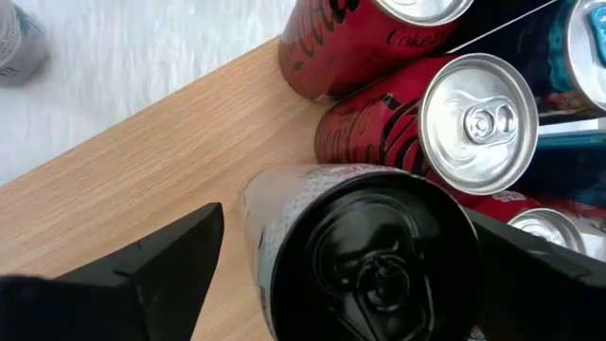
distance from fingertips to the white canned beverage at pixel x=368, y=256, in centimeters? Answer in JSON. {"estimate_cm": 3.4}
